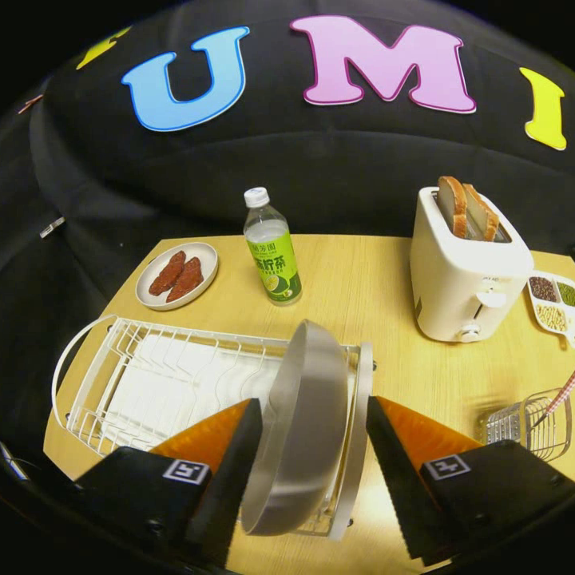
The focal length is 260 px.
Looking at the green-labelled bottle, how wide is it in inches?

2.3

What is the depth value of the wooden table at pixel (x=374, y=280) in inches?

17.6

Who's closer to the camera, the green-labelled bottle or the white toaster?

white toaster

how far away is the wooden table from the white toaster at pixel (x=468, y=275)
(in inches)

8.6

